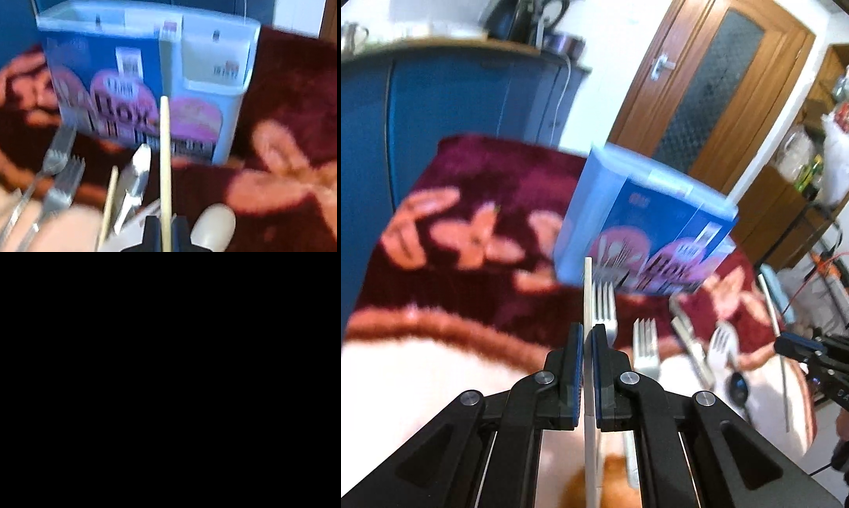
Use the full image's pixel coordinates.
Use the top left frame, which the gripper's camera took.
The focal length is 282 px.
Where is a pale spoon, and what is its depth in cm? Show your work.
Position in the image: (213, 229)
Edge pixels: (197, 218), (231, 238)
Size in pixels = √((231 - 197)² + (238 - 218)²) = 39 px
True size ≈ 2.9 cm
Distance = focal length × true size / size in pixels = 282 × 2.9 / 39 = 21.0 cm
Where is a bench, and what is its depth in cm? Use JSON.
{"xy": [323, 120], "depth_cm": 27.2}
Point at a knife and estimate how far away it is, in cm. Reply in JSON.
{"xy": [135, 184], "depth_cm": 22.7}
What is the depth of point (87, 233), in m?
0.206
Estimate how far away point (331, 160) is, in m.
0.249
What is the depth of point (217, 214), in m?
0.208
